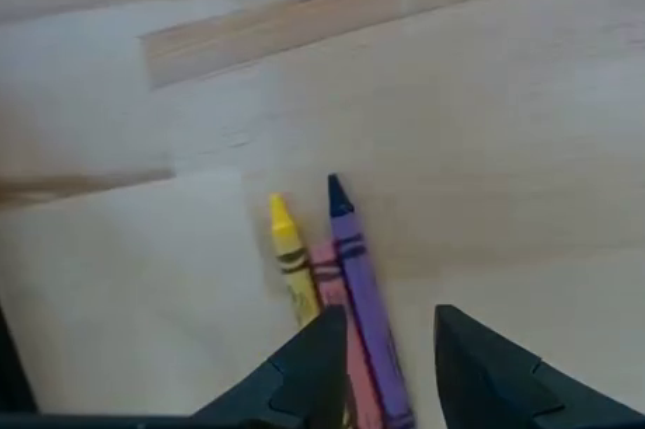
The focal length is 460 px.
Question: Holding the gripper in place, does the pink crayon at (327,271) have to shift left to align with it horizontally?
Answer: no

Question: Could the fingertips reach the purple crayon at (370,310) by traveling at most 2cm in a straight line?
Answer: no

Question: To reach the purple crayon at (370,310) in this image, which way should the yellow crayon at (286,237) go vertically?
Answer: down

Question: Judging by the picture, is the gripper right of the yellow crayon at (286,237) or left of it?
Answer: right

